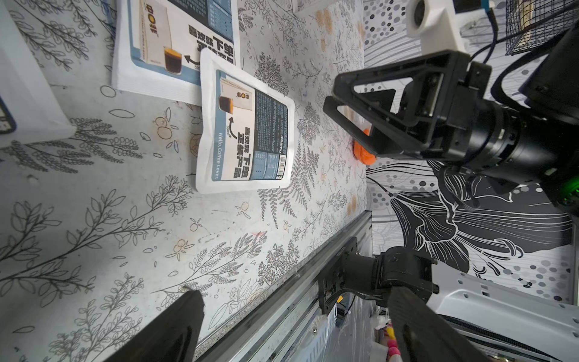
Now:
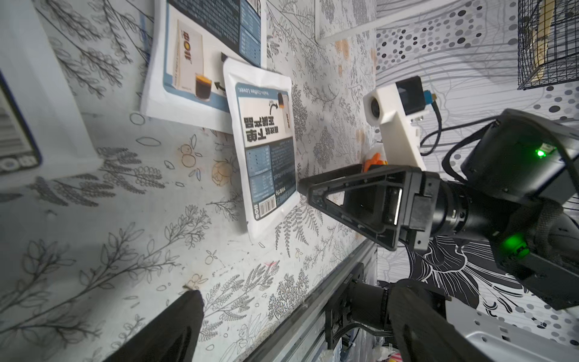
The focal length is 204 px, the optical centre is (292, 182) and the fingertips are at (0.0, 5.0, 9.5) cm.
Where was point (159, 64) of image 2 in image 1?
[125, 38]
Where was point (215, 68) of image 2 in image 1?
[184, 41]
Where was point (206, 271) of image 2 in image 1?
[192, 237]
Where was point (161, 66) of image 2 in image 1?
[127, 39]
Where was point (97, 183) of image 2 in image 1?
[74, 151]
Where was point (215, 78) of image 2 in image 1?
[185, 51]
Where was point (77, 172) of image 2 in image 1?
[52, 138]
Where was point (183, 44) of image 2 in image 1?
[147, 17]
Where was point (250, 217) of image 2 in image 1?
[233, 189]
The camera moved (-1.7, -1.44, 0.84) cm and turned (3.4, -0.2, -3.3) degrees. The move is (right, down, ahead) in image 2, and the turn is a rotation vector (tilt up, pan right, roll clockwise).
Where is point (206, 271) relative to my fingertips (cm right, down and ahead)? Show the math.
Same point in image 1: (192, 237)
Lens distortion: small, but non-square pixels can throw off triangulation
Depth by eye ~ 14.0 cm
Right of the camera ~ -5.9 cm
Down from the camera ~ 5.7 cm
Offset = (right, down, depth) - fingertips = (-5.9, 5.7, 14.0) - (0.0, 5.0, 9.5) = (-5.9, 0.7, 4.5) cm
Between the fingers? no
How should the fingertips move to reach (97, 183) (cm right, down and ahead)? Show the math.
Same point in image 1: (74, 151)
Lens distortion: small, but non-square pixels can throw off triangulation
Depth by eye ~ 9.2 cm
Right of the camera = (x - centre x) * depth / focal length = (97 - 292) * 9.2 / 204 = -8.8 cm
Down from the camera = (y - centre y) * depth / focal length = (183 - 182) * 9.2 / 204 = 0.0 cm
Offset = (right, down, depth) - fingertips = (-8.8, 0.0, 9.2) - (0.0, 5.0, 9.5) = (-8.8, -5.0, -0.3) cm
Between the fingers? no
